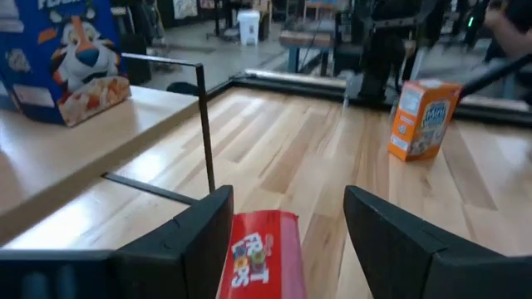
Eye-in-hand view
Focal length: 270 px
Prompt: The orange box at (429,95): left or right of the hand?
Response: right

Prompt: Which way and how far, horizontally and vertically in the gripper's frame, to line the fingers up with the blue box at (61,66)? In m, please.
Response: Move 0.154m left and 0.048m up.

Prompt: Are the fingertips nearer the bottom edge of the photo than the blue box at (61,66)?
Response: Yes.

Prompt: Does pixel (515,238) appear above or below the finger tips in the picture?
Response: In the picture, pixel (515,238) is below the finger tips.

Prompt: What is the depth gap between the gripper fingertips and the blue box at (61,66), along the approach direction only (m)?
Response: 0.099m ahead.

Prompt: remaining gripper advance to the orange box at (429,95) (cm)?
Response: 29.5cm more.

